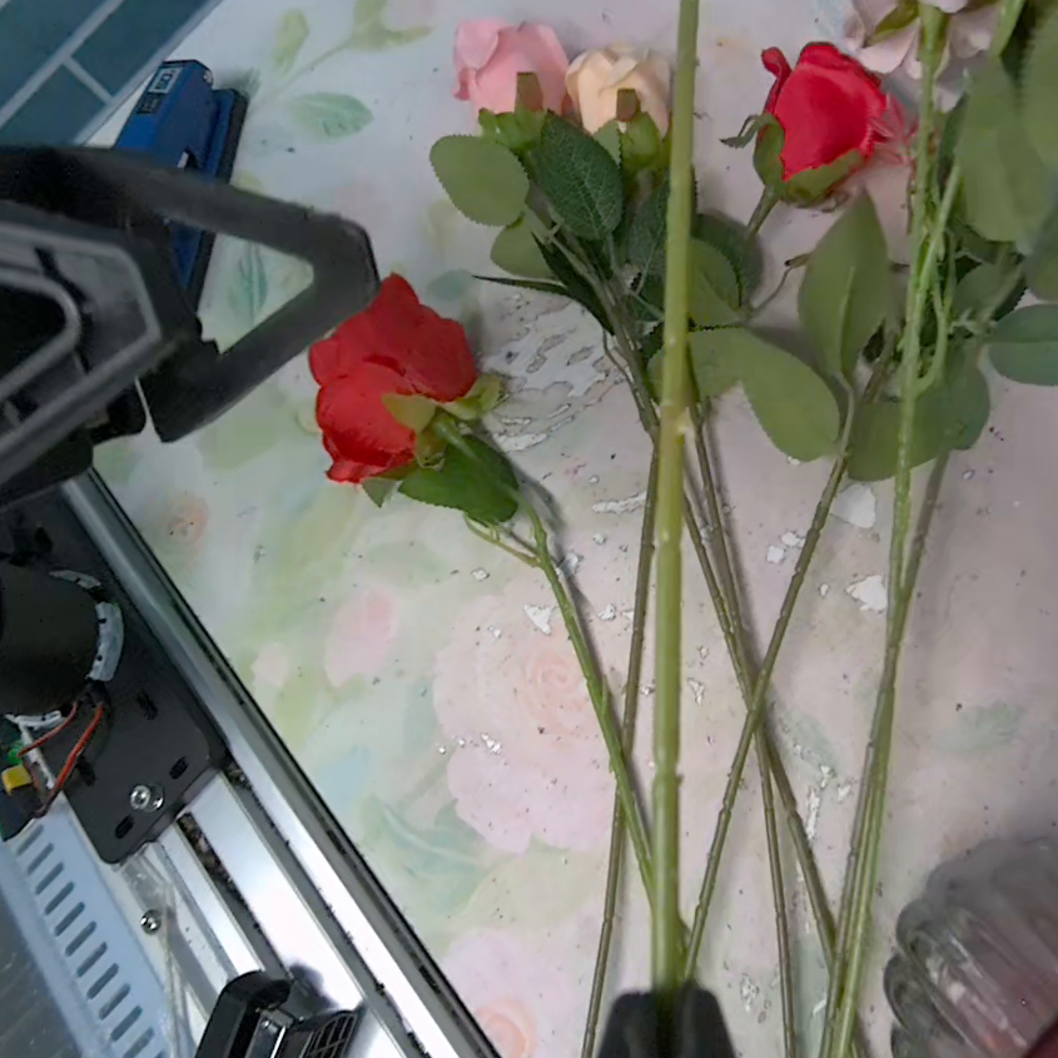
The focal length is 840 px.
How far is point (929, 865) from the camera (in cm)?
31.6
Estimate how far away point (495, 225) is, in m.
0.427
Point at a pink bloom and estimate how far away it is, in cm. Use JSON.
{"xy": [497, 50], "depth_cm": 38.7}
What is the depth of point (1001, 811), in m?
0.315
